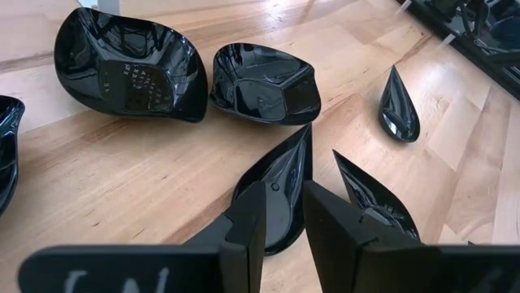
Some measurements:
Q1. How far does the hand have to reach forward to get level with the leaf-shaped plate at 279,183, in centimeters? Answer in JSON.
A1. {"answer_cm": 5.9}

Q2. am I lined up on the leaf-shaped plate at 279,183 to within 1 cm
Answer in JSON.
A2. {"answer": false}

